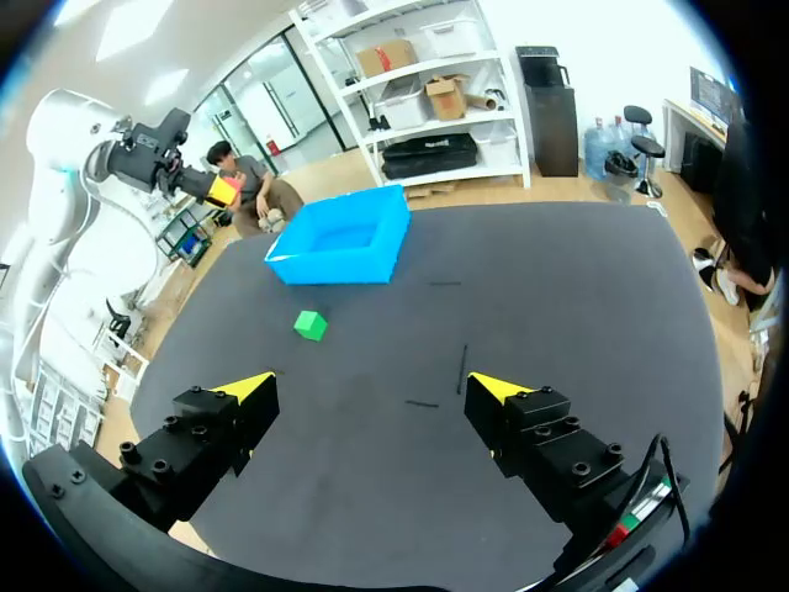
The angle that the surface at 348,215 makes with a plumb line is 6°.
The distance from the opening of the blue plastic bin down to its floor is 71 millimeters.
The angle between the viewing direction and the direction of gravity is 43°.
